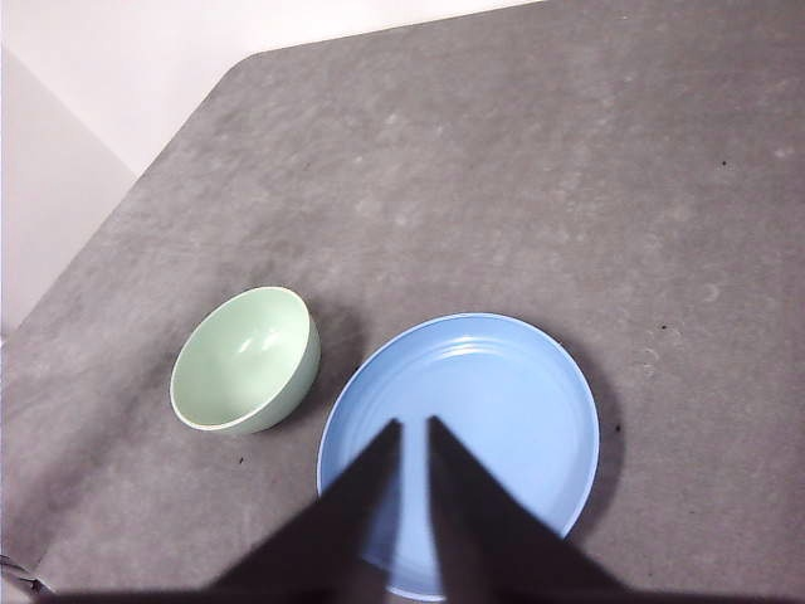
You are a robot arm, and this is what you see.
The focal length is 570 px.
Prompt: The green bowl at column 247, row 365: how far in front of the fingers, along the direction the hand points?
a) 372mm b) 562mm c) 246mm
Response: a

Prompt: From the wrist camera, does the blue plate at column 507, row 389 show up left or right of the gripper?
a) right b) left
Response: a

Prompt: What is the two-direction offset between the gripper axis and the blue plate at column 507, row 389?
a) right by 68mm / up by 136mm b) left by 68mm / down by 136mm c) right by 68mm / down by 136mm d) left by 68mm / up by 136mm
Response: c

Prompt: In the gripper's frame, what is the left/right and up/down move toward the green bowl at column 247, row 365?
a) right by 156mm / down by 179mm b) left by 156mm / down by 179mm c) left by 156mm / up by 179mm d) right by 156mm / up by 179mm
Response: b

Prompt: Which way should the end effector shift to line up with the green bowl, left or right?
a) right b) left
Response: b

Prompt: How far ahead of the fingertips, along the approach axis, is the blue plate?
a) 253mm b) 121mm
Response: a

